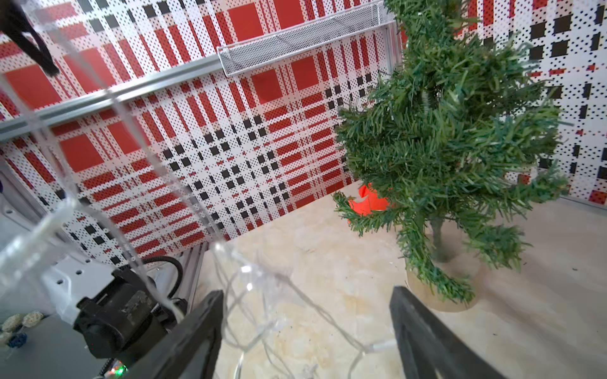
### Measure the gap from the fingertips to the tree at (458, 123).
178 mm

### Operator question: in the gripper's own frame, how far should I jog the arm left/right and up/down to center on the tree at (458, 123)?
right by 124 mm, up by 53 mm

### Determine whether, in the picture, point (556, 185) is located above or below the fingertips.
above

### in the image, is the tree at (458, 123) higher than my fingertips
yes

